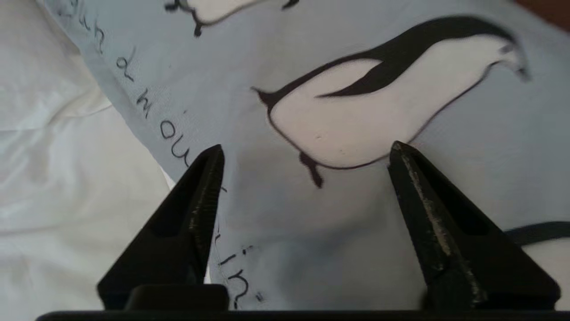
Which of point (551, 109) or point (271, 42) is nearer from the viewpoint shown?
point (551, 109)

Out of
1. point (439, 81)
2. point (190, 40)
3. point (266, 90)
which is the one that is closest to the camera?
point (439, 81)

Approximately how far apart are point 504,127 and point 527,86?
0.080 feet

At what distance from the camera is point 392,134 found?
12.7 cm

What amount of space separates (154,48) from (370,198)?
0.176m

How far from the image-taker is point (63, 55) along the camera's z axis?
40.9 centimetres

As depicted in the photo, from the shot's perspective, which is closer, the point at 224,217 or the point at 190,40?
the point at 224,217

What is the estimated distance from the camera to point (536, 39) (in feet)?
0.434

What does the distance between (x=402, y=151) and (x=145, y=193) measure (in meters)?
0.323

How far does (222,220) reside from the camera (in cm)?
14.7

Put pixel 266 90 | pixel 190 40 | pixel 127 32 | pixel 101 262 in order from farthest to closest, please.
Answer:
pixel 101 262 → pixel 127 32 → pixel 190 40 → pixel 266 90

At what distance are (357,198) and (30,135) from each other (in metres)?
0.463

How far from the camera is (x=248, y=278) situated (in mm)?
135

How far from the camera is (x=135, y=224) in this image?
323 millimetres

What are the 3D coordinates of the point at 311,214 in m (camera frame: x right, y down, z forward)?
(0.011, 0.023, 0.125)

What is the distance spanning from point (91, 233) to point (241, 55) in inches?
10.91

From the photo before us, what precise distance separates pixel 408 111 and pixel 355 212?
52mm

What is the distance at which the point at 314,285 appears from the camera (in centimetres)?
12.1

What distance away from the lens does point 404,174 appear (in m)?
0.102

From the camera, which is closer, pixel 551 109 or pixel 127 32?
pixel 551 109

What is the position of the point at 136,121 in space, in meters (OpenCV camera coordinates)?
(-0.104, -0.029, 0.199)

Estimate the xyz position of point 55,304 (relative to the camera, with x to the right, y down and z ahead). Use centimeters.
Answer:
(-22.1, 13.6, 27.3)

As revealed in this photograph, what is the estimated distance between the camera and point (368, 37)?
15.3cm
